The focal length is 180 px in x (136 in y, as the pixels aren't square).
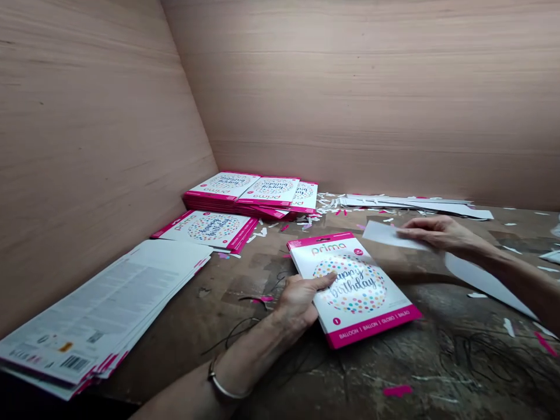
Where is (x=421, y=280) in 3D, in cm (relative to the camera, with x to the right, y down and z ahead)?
(25.9, 17.2, 31.4)

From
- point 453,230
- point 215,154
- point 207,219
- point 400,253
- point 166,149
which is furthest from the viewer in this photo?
point 215,154

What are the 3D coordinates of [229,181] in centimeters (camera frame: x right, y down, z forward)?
(-14.6, -11.4, 55.6)

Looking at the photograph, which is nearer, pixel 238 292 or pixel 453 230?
pixel 453 230

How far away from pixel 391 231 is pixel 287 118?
429 millimetres

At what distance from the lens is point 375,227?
293 mm

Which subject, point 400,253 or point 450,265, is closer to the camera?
point 450,265

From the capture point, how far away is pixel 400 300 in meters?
0.26

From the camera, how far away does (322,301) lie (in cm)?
25.7

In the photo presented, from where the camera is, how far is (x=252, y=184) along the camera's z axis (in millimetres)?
546

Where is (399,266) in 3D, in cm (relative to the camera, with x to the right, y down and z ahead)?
(23.7, 14.7, 34.1)

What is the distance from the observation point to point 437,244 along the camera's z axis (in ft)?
0.79

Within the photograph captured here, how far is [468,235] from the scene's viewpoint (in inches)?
8.68

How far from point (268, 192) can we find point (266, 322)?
374 mm

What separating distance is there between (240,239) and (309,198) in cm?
22.7

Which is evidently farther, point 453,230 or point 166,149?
point 166,149

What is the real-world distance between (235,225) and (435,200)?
0.61 m

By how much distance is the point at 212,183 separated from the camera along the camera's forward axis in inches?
21.30

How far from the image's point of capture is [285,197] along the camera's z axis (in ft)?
1.57

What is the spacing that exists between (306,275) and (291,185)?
341 mm

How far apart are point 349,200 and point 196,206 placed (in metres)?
0.43

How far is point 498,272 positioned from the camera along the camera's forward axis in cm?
20.5

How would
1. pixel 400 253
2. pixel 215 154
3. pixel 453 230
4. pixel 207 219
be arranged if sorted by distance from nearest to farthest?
pixel 453 230
pixel 400 253
pixel 207 219
pixel 215 154
